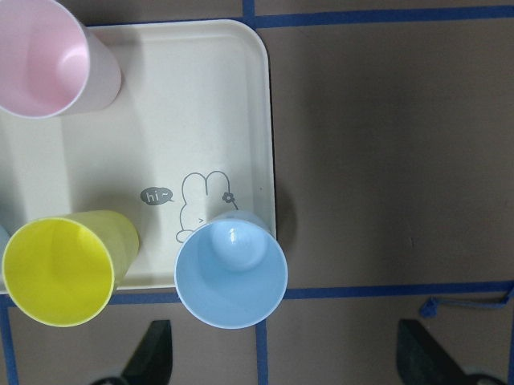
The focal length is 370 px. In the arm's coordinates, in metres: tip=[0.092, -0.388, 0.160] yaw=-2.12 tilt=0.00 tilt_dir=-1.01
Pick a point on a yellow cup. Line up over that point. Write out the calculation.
Yellow cup: at (60, 269)
Going straight down, the gripper lands at: (277, 260)
Gap right in the picture ≈ -0.172 m
Gap up in the picture ≈ -0.015 m
Picture right, in the arm's axes = (cos(yaw), sin(yaw)) = (cos(-2.12), sin(-2.12)) = (-0.522, -0.853)
Picture up, in the arm's axes = (-sin(yaw), cos(yaw)) = (0.853, -0.522)
Move = gap right × picture right + gap up × picture up = -0.172 × (-0.522, -0.853) + (-0.015) × (0.853, -0.522) = (0.077, 0.155) m
Goal = tip + move = (0.092, -0.388) + (0.077, 0.155) = (0.169, -0.233) m
Length of the move = √(0.077² + 0.155²) = 0.173 m
Already lined up (within 0.02 m)? 0.173 ≥ 0.02, so no
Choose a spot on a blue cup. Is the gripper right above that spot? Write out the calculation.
Blue cup: at (231, 273)
Going straight down, the gripper lands at: (277, 260)
Gap right in the picture ≈ -0.038 m
Gap up in the picture ≈ -0.030 m
Picture right, in the arm's axes = (cos(yaw), sin(yaw)) = (cos(-2.12), sin(-2.12)) = (-0.522, -0.853)
Picture up, in the arm's axes = (-sin(yaw), cos(yaw)) = (0.853, -0.522)
Move = gap right × picture right + gap up × picture up = -0.038 × (-0.522, -0.853) + (-0.030) × (0.853, -0.522) = (-0.006, 0.048) m
Goal = tip + move = (0.092, -0.388) + (-0.006, 0.048) = (0.086, -0.340) m
Length of the move = √((-0.006)² + 0.048²) = 0.048 m
Lined up (within 0.02 m)? 0.048 ≥ 0.02, so no
